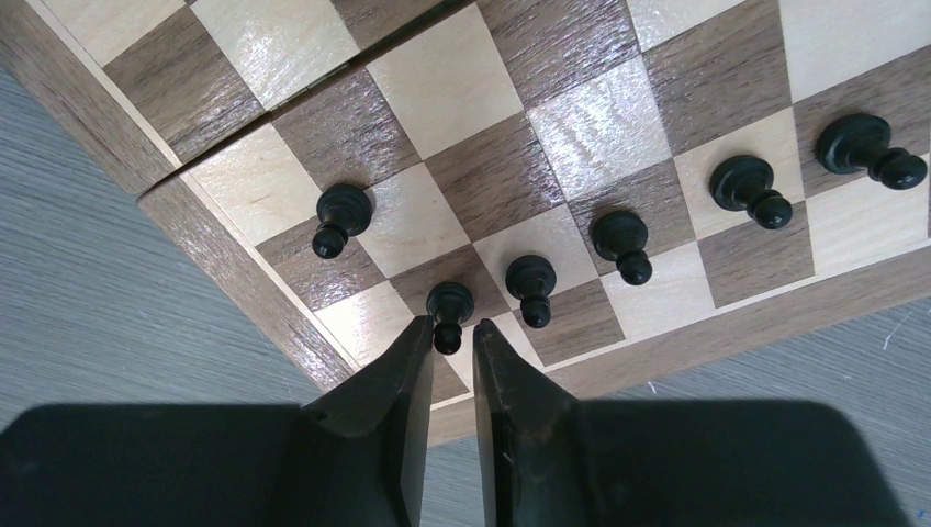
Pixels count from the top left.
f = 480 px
- Edge to edge, how wide is the tiny black pawn at <344, 205>?
[1] 0.028 m [2] 0.014 m
- 2
